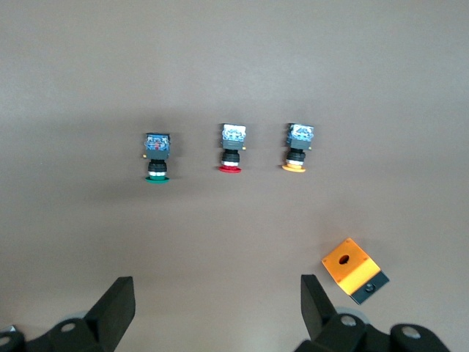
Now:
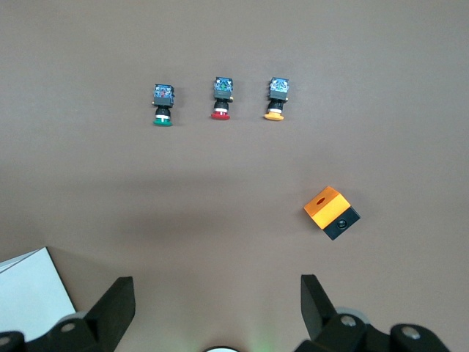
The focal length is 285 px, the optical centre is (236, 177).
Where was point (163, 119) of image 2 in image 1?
[158, 176]
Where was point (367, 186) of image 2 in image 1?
[390, 235]
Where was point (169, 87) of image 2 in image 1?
[165, 137]
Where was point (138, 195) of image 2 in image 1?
[129, 260]
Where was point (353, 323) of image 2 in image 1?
on the gripper
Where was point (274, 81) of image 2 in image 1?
[295, 128]
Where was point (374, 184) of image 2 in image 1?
[397, 233]
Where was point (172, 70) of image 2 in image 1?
[166, 111]
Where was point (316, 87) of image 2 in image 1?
[341, 130]
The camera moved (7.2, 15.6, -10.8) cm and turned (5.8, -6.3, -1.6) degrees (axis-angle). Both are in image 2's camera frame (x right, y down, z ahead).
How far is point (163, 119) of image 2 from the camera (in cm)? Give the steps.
Same point in image 1: (158, 176)
Lens distortion: small
With the camera's turn undone = (158, 176) rotated by (-5.8, 6.3, 1.6) degrees = (190, 203)
Shift in y = 203 - 119 = 84 px
Pixels from centre = 203 - 177 = 26 px
Depth = (focal length * move down - pixels from centre * move ahead) / shift = (285 * 15.6 - 26 * (-10.8)) / 84 = (4446 - (-280.8)) / 84 = 4726.8 / 84 = 56.3 cm
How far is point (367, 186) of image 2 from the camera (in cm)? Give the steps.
Same point in image 1: (390, 235)
Lens distortion: small
With the camera's turn undone = (390, 235) rotated by (-5.8, 6.3, 1.6) degrees = (436, 276)
Shift in y = 276 - 186 = 90 px
Pixels from centre = 276 - 177 = 99 px
Depth = (focal length * move down - pixels from centre * move ahead) / shift = (285 * 15.6 - 99 * (-10.8)) / 90 = (4446 - (-1069.2)) / 90 = 5515.2 / 90 = 61.3 cm
